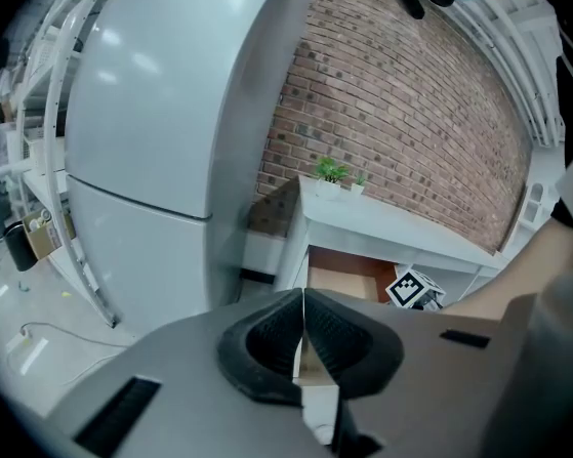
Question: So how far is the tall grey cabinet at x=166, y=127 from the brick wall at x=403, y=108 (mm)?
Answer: 1057 millimeters.

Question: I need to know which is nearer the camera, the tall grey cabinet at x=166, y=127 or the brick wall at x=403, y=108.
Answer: The tall grey cabinet.

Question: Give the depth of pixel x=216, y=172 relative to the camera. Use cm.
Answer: 22 centimeters.

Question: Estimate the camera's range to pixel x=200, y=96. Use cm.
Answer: 15 centimeters.

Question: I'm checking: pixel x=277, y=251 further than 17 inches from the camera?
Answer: Yes.

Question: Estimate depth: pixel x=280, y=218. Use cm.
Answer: 88 centimeters.

